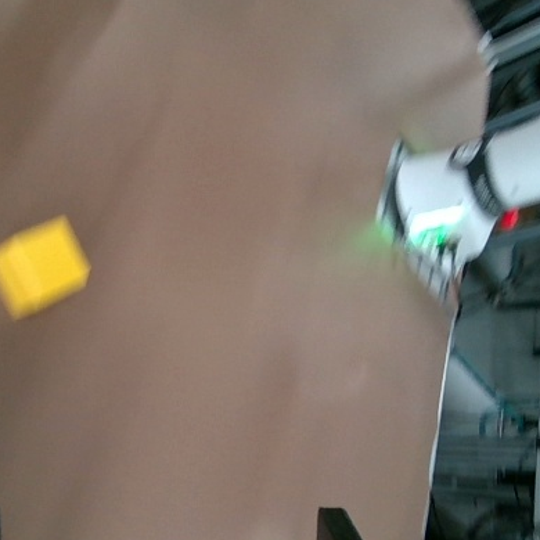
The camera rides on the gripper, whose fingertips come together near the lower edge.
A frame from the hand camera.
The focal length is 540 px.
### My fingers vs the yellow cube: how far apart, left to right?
The left/right displacement of the yellow cube relative to the tool tip is 11.4cm left.

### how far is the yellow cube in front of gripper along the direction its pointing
In the gripper's forward direction, the gap from the tips to the yellow cube measures 27.0cm.

